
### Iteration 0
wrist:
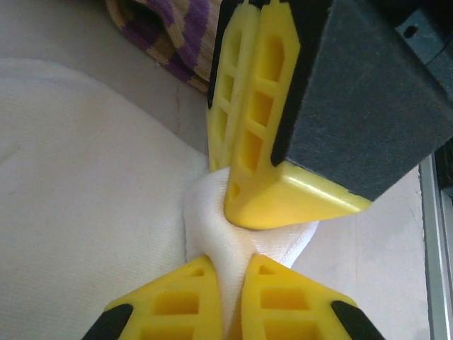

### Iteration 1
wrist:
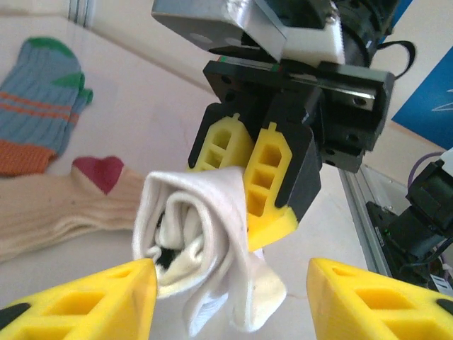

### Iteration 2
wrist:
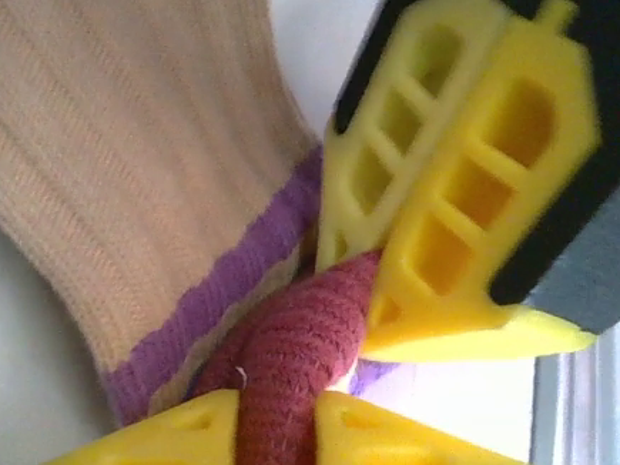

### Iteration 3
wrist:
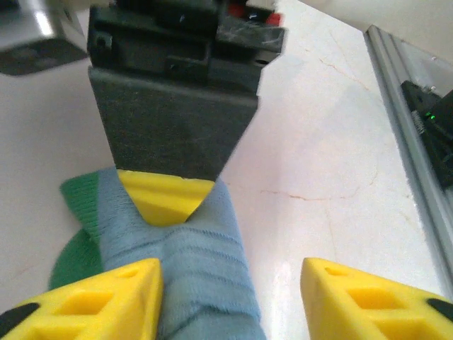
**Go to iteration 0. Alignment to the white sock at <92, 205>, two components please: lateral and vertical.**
1.8 in left and 0.8 in up

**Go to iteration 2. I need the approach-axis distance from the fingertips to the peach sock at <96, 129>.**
1.3 in

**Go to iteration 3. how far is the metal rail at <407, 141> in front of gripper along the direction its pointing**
8.9 in

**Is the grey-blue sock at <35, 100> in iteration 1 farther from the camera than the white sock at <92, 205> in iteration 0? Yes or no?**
yes

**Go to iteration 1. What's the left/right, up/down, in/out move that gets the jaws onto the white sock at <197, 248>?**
0.4 in left, 0.3 in up and 0.2 in forward

